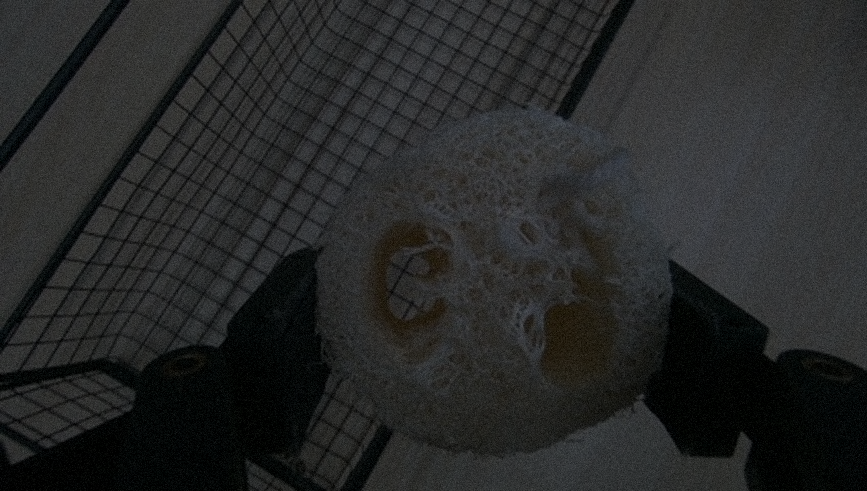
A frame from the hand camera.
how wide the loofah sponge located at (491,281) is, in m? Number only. 0.062
